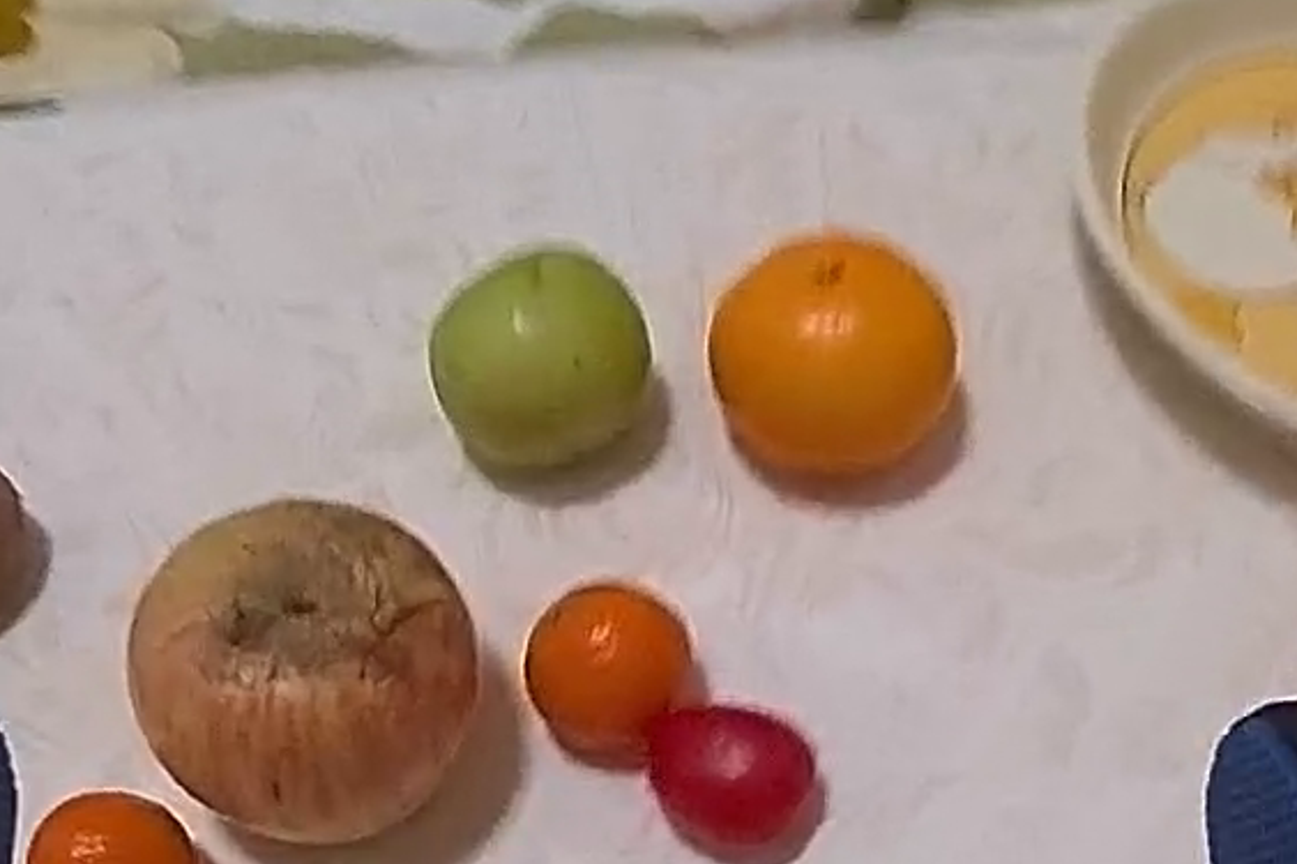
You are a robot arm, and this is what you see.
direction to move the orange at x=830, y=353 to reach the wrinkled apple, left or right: left
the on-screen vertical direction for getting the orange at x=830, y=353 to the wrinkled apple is down
